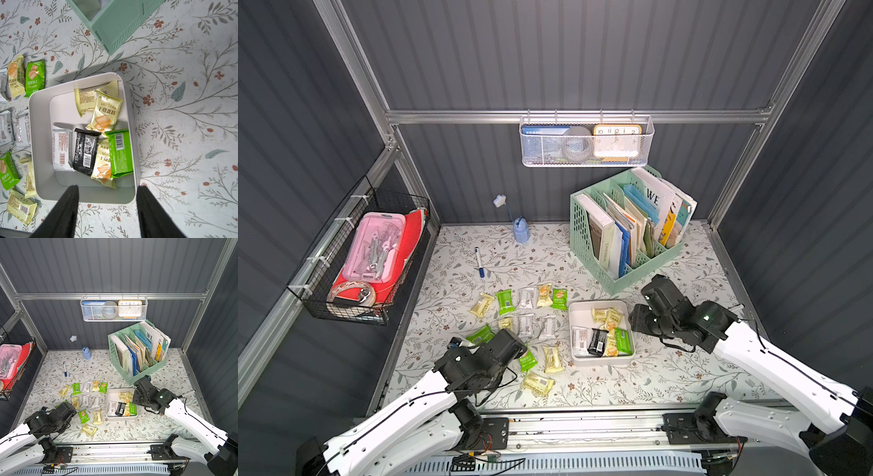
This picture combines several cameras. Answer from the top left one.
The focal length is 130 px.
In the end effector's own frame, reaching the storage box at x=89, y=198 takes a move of 34 millimetres left, 123 millimetres down and 77 millimetres forward.
